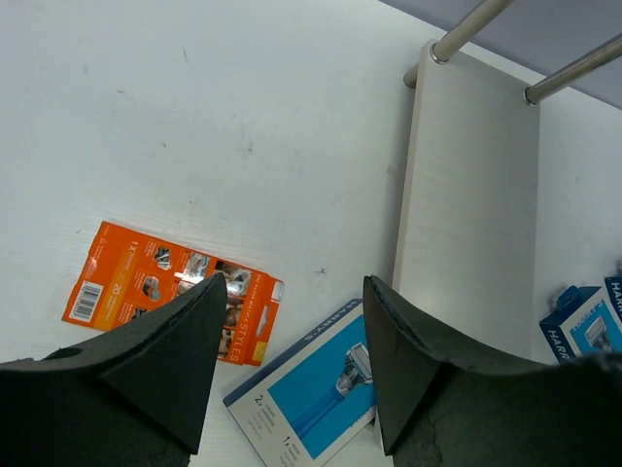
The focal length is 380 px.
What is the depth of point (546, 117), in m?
0.641
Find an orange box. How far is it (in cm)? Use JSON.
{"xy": [134, 271], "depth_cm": 36.9}
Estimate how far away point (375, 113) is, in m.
0.525
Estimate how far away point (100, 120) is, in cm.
40.5
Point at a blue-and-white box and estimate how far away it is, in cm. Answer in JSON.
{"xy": [305, 404], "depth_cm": 39.8}
